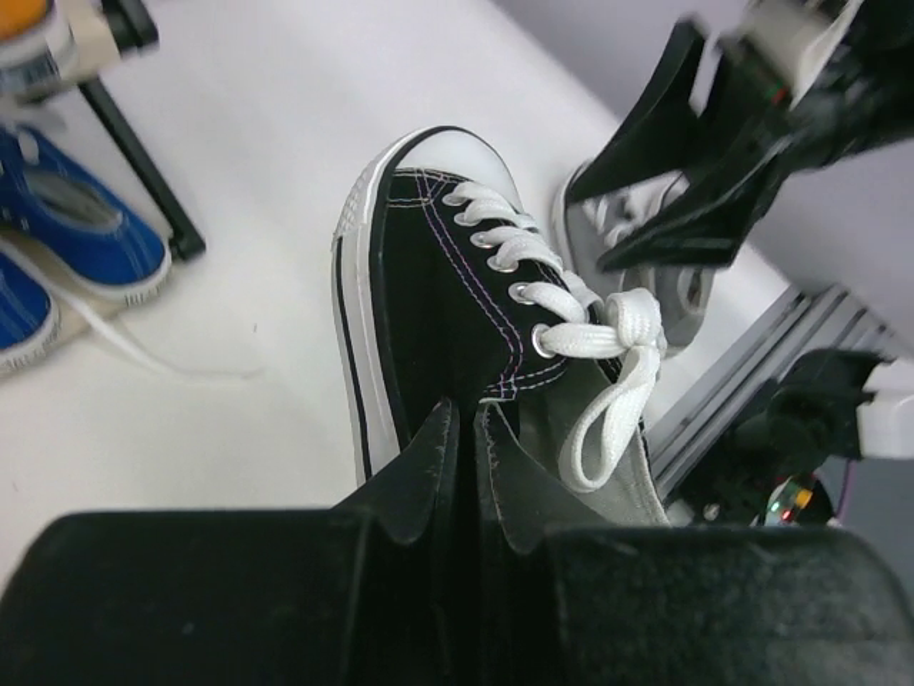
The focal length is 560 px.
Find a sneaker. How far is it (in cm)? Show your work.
Pixel: (459, 307)
Edges: (338, 327), (660, 324)
Size in the image = sqrt((660 - 338)^2 + (327 - 324)^2) = 322 px
Real size ≈ 9.8 cm
Depth = focal length * real size / size in the image = 560 * 9.8 / 322 = 17.0 cm
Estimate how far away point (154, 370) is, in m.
0.440
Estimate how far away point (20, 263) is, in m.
0.377
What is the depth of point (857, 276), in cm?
68.8
